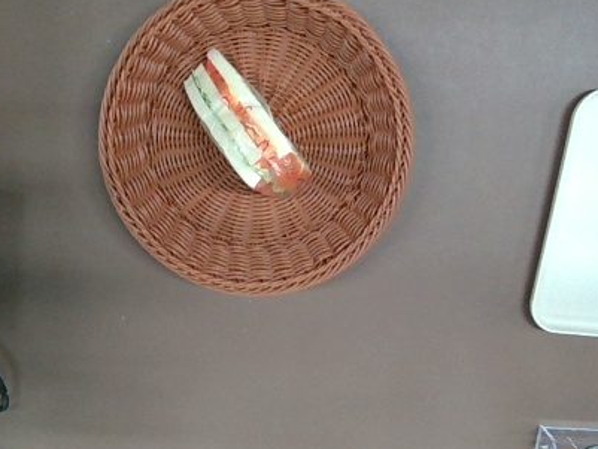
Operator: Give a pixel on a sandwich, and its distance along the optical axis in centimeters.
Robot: (245, 123), 51.5 centimeters
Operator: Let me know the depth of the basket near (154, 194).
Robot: I'd estimate 57.7 centimeters.
